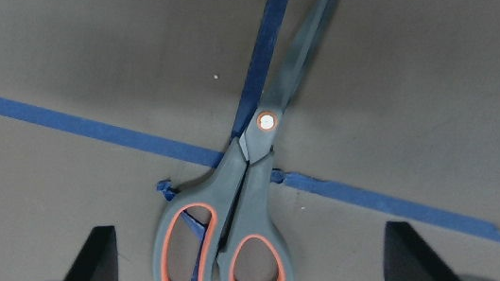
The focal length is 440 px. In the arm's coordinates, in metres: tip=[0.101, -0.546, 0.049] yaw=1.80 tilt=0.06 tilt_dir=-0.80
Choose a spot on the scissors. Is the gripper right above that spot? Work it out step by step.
Scissors: pixel (232, 195)
Spot straight below the gripper: (245, 184)
Offset right in the picture ≈ -0.006 m
Offset up in the picture ≈ -0.006 m
Picture right, in the arm's axes = (cos(yaw), sin(yaw)) = (cos(1.80), sin(1.80)) = (-0.227, 0.974)
Picture up, in the arm's axes = (-sin(yaw), cos(yaw)) = (-0.974, -0.227)
Move = offset right × picture right + offset up × picture up = -0.006 × (-0.227, 0.974) + (-0.006) × (-0.974, -0.227) = (0.007, -0.004) m
New position = tip + move = (0.101, -0.546) + (0.007, -0.004) = (0.108, -0.550) m
Distance to move = √(0.007² + (-0.004)²) = 0.008 m
Lined up (within 0.02 m)? 0.008 < 0.02, so yes
